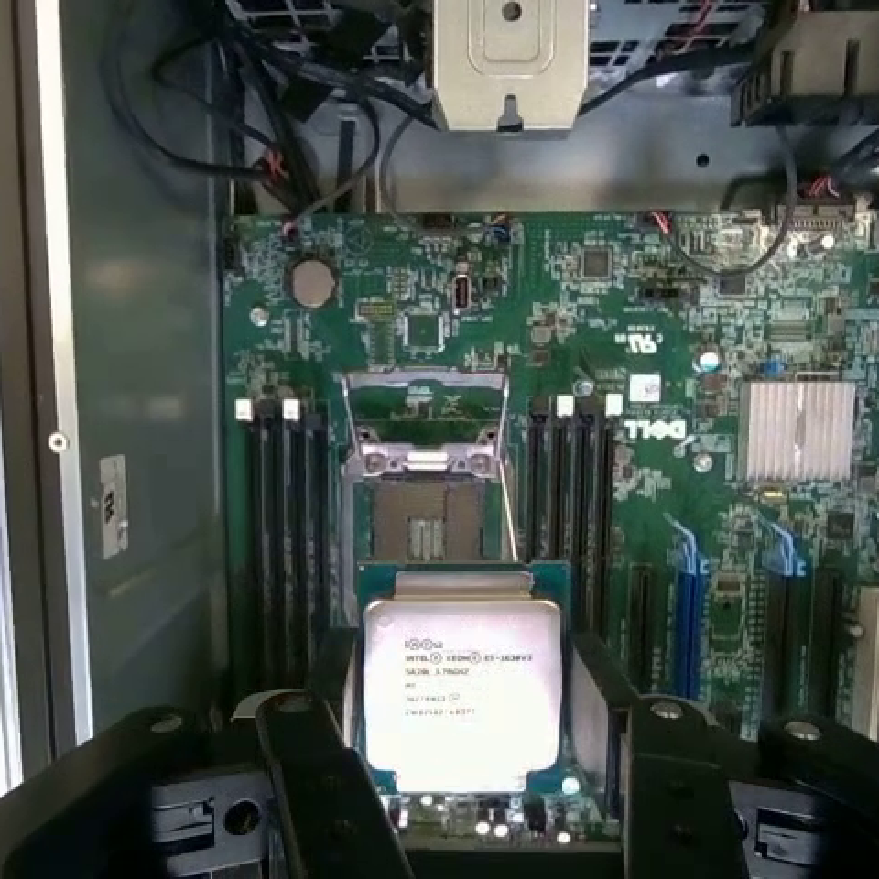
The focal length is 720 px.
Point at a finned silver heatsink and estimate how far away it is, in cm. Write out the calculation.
Position in the image: (797, 429)
Edge pixels: (742, 432), (852, 432)
Size in pixels = 852 − 742 = 110 px
Actual size ≈ 4.6 cm
Distance from the camera = focal length × actual size ÷ size in pixels = 720 × 4.6 ÷ 110 = 30.1 cm
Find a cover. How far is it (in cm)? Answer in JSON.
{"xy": [429, 456], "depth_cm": 31.3}
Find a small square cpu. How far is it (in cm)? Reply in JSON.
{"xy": [464, 694], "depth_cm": 13.8}
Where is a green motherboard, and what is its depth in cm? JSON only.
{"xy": [693, 312], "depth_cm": 30.7}
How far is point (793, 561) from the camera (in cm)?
30.2
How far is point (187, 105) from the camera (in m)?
0.278
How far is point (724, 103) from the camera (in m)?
0.310
